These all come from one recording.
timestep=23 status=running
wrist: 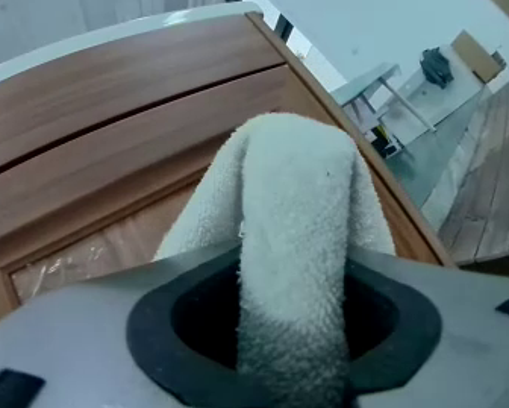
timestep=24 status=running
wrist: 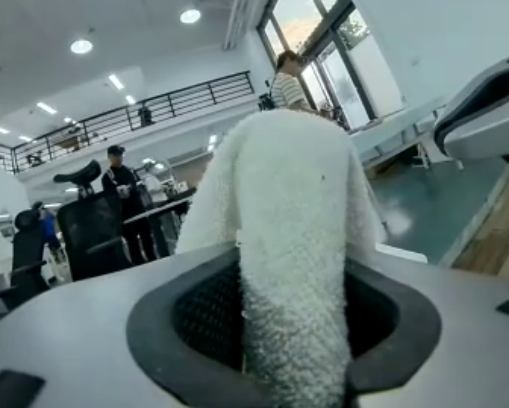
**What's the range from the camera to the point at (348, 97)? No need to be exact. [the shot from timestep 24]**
Around 4.1 m.

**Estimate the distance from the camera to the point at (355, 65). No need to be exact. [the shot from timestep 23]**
2.4 m, roughly.

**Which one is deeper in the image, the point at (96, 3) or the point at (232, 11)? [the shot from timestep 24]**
The farther one is the point at (232, 11).

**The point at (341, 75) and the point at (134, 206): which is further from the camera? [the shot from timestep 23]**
I'd go with the point at (341, 75).

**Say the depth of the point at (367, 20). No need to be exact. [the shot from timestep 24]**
I'd say 2.3 m.

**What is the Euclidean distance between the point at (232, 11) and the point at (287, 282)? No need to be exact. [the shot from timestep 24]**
Straight line: 7.5 m.

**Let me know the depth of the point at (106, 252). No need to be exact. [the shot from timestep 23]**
I'd estimate 0.1 m.

